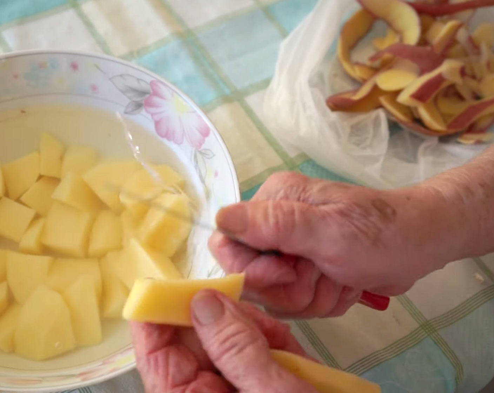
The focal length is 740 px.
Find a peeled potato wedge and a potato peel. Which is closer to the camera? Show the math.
Peeled potato wedge: at (174, 298), depth ≈ 34.2 cm
Potato peel: at (353, 38), depth ≈ 56.3 cm
Compare the depths: 34.2 < 56.3
Closer to the camera: peeled potato wedge
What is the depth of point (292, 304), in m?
0.401
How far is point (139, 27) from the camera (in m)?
0.545
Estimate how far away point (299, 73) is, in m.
0.528
